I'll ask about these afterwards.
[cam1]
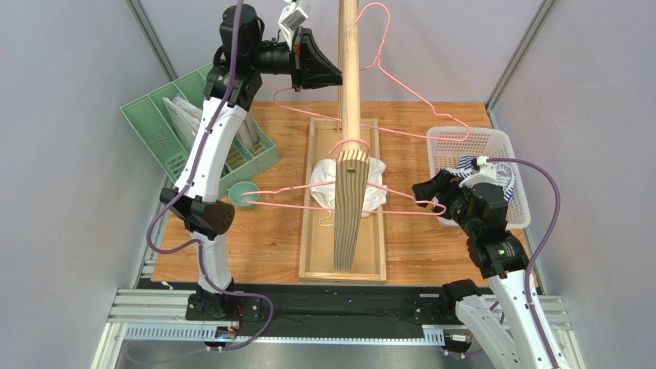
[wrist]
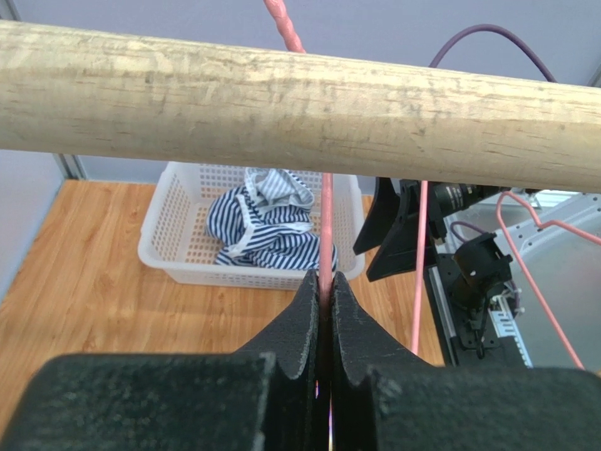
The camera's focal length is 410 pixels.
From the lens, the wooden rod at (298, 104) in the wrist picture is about 9.0 cm away.
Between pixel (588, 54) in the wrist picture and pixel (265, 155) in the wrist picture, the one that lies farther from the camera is pixel (588, 54) in the wrist picture.
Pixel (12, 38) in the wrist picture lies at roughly 9.1 cm from the camera.
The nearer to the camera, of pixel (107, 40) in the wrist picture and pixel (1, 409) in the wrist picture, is pixel (107, 40) in the wrist picture.
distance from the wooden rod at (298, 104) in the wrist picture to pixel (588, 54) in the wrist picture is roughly 84.4 cm
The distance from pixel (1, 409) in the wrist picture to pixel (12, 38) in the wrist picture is 64.3 cm.
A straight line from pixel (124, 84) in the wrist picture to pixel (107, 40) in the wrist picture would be 1.3 cm long.
